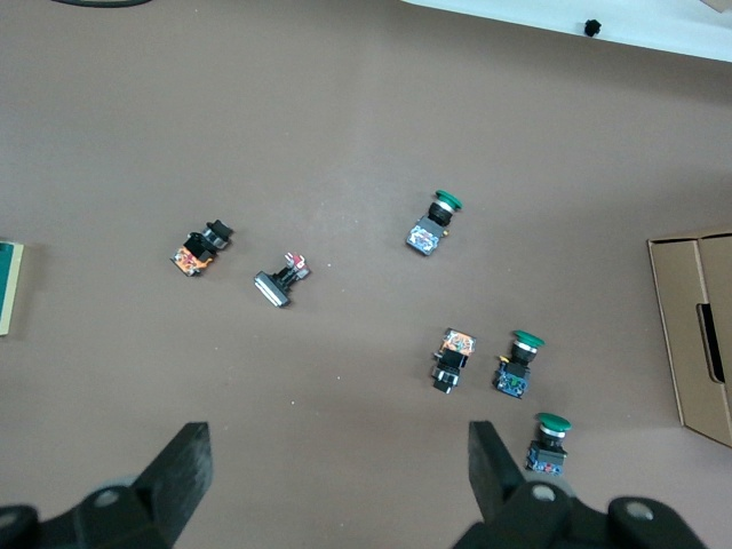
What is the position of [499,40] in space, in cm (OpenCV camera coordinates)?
(16.9, -30.6, 57.0)

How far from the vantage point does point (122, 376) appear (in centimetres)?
57.6

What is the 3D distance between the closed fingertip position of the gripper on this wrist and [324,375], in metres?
0.41

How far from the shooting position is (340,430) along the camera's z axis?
570 millimetres

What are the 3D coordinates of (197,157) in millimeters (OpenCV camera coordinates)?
(-224, -156, 576)

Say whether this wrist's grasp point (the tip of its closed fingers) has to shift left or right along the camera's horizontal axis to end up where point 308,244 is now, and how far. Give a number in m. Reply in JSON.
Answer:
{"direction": "left", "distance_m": 0.067}

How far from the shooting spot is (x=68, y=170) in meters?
0.58

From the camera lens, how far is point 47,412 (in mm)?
579

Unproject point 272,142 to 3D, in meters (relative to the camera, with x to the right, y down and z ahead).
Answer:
(-0.125, -0.174, 0.574)

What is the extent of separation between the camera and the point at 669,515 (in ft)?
0.31

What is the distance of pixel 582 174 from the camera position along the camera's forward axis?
0.57 metres

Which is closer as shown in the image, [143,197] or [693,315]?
[693,315]

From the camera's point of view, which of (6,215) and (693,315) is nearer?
(693,315)

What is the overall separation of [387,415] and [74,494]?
1.394ft

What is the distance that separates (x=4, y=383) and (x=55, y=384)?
69 millimetres

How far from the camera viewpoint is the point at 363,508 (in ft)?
1.86

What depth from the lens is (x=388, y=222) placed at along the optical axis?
1.871 ft

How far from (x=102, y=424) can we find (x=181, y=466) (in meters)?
0.56

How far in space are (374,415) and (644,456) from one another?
1.149ft

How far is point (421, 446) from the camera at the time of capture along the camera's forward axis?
1.862 ft

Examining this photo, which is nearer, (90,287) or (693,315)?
(693,315)

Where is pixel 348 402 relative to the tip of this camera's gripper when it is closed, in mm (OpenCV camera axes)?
(-16, 102, 406)

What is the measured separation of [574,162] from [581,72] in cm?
11.8

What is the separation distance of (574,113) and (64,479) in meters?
0.82

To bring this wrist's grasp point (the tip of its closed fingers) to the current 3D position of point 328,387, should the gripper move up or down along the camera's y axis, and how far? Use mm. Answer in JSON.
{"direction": "down", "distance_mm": 83}
